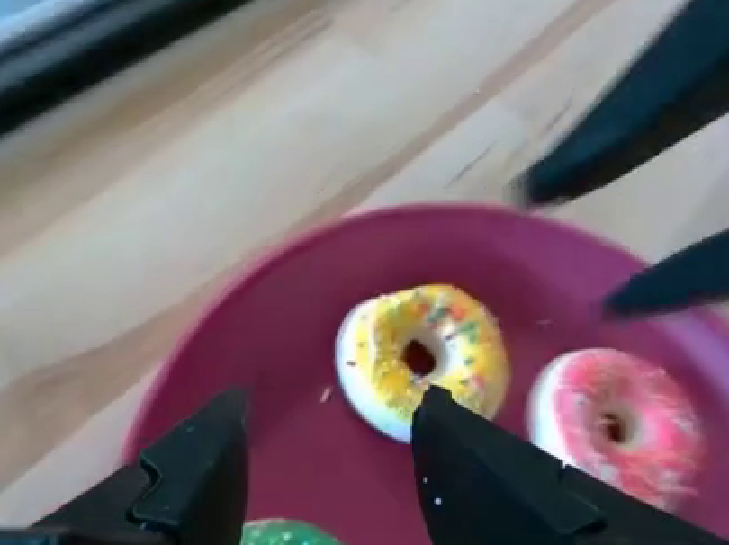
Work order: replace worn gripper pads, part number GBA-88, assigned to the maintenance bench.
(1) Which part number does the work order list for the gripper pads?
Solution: The work order lists part number GBA-88.
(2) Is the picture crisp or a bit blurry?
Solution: A bit blurry.
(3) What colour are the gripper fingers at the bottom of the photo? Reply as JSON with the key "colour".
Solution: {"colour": "black"}
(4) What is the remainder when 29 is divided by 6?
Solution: The remainder is 5, since 6 times 4 is 24 and 29 minus 24 is 5.
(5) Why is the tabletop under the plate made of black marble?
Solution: It isn't; it looks like light wood.
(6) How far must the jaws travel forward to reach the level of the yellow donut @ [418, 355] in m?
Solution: 0.058 m
